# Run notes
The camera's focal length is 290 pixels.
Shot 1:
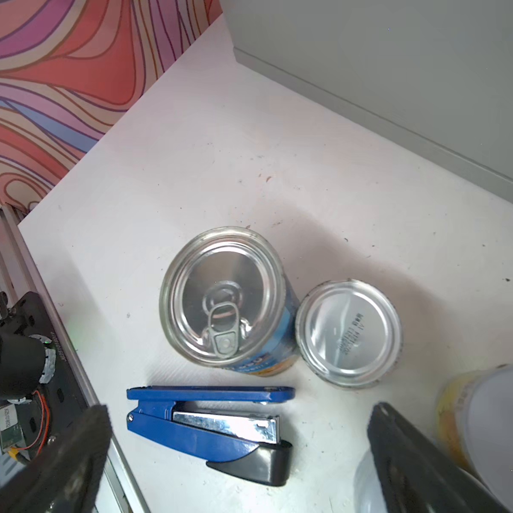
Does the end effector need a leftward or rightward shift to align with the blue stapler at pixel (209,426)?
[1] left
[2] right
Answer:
1
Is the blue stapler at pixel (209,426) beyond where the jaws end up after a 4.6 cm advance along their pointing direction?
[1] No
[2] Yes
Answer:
2
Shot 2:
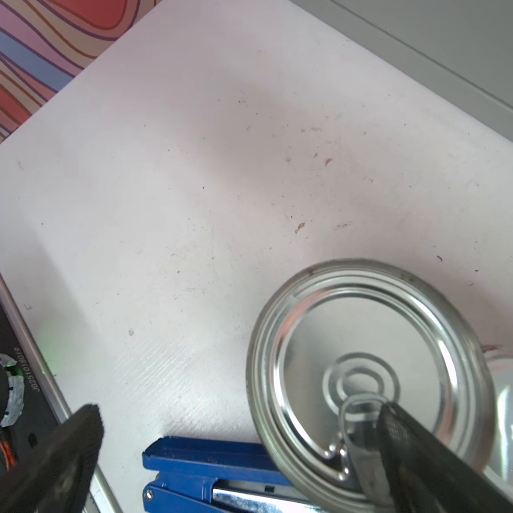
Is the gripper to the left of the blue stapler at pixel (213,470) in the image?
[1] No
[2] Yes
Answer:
1
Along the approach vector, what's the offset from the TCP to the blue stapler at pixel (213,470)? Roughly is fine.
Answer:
4 cm
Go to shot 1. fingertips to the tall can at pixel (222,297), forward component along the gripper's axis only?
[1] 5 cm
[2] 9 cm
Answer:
2
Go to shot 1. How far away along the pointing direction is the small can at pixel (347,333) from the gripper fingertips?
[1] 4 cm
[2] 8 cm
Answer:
2
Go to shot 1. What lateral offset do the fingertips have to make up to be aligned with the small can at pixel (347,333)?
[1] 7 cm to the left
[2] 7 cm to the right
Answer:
2
